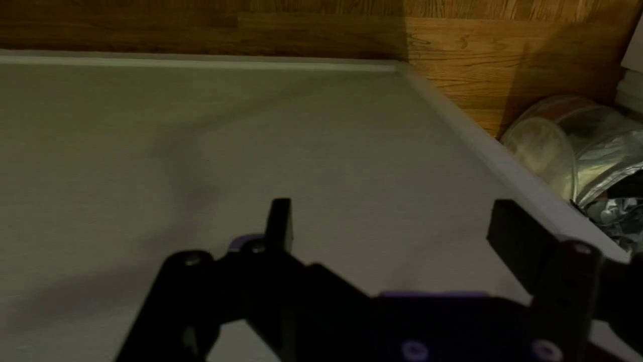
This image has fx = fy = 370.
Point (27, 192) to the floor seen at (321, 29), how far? 996 mm
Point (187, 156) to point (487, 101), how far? 1213 mm
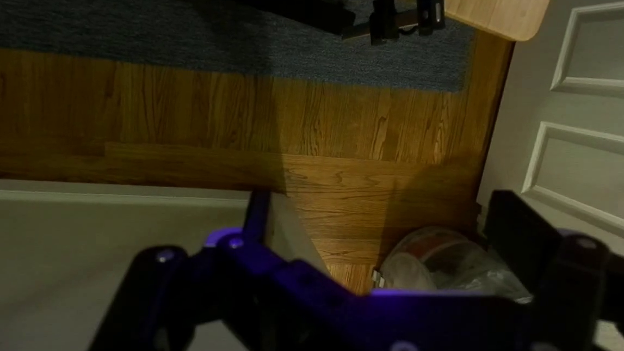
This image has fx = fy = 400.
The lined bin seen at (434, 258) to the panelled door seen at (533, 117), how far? 603 mm
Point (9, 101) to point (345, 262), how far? 1220 mm
